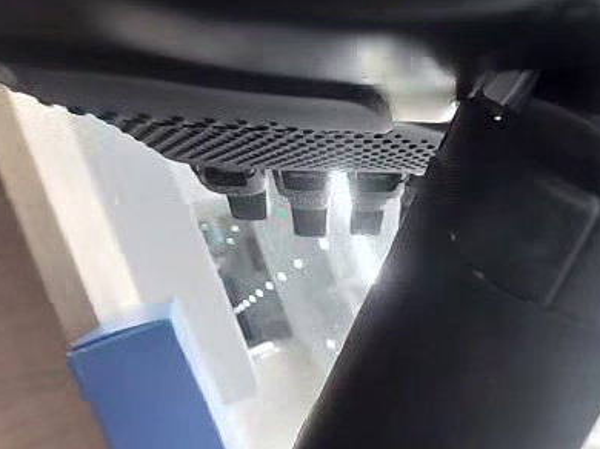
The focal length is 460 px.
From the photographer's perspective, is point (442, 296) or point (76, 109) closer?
point (442, 296)

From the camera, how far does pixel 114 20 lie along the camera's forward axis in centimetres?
4.9

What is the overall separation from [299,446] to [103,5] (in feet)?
0.174

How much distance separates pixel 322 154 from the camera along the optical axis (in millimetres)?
95

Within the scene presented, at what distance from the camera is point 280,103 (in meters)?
0.059

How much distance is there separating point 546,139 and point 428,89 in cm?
1.5

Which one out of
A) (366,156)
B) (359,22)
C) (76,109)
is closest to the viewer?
(359,22)

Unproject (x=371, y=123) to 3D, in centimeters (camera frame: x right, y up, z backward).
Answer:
(0.9, 1.3, -6.1)

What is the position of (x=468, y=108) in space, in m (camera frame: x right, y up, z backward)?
(0.019, 0.013, -0.052)

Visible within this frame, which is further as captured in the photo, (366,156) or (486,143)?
(366,156)

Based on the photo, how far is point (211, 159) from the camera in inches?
3.83

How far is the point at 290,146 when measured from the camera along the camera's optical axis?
0.294ft

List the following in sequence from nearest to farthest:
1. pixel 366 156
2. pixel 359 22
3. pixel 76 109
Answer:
pixel 359 22
pixel 76 109
pixel 366 156

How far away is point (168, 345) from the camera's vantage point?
0.189 meters

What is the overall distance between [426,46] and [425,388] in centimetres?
3.6

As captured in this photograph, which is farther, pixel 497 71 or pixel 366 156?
pixel 366 156

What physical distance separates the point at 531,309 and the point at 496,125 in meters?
0.020

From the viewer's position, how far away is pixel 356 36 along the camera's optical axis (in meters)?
0.047

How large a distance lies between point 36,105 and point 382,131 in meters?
0.298

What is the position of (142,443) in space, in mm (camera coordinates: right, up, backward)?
(-61, -86, -182)

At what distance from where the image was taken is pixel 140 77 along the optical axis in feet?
0.183

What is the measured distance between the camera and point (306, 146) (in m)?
0.090
